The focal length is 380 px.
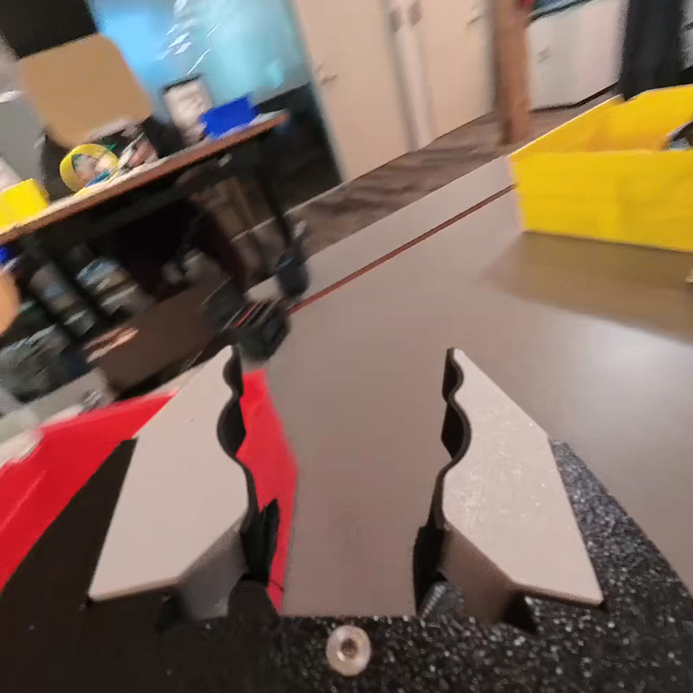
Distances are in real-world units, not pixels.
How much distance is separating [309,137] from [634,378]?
4329mm

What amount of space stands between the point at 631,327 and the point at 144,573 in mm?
417

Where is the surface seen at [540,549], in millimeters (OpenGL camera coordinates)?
(34, -36, -63)

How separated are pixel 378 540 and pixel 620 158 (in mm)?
447

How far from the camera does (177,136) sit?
212.8cm

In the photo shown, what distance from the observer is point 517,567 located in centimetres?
6.0

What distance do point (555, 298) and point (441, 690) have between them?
1.460ft

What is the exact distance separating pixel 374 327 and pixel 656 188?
0.318 metres

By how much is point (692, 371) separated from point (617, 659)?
337mm

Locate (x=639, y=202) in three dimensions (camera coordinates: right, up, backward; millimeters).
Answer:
(311, 146, -426)

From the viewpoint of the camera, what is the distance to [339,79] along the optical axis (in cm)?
399.8

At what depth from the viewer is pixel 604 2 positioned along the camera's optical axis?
11.607ft

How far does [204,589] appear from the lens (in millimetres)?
61

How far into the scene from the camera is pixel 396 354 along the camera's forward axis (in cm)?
42.3

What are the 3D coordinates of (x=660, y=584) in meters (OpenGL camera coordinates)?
(0.050, -0.039, -0.057)

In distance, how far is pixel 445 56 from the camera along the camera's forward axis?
443.4cm

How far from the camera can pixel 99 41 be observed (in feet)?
4.326

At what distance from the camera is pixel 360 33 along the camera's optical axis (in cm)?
396.0
